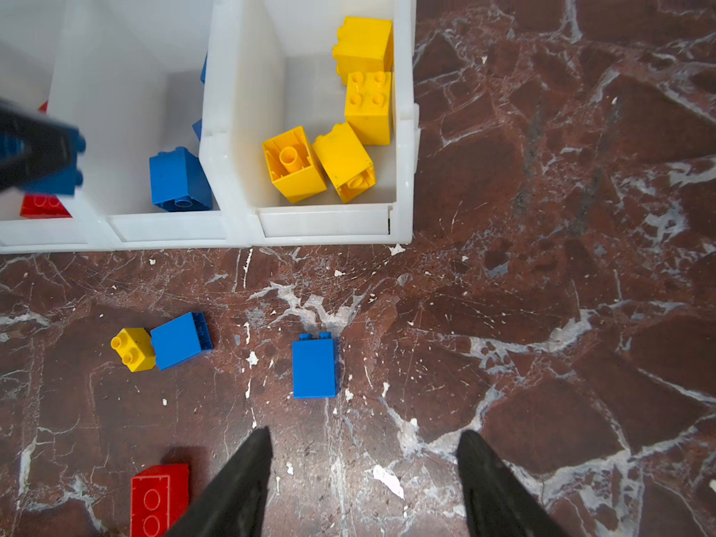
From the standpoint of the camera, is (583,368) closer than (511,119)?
Yes

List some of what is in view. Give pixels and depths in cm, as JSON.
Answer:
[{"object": "loose blue lego", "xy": [313, 367], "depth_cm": 22.1}]

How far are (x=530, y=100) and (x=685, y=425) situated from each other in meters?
0.237

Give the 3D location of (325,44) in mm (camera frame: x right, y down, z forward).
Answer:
(-28, -182, 264)

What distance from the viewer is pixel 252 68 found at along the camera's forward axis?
21.2 cm

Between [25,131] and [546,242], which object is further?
[546,242]

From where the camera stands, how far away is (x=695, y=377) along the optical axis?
0.194 m

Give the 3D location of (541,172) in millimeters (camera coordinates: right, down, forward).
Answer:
(141, -69, 230)

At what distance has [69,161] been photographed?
14.2 cm

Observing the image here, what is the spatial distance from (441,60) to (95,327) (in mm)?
375

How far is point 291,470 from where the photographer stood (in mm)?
228

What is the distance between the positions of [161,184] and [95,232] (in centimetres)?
6.0

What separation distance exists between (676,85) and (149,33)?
1.379 ft

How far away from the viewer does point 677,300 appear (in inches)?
7.97

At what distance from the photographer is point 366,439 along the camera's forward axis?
0.729 ft

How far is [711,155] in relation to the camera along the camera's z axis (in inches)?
8.34

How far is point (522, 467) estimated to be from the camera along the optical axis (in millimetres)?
203
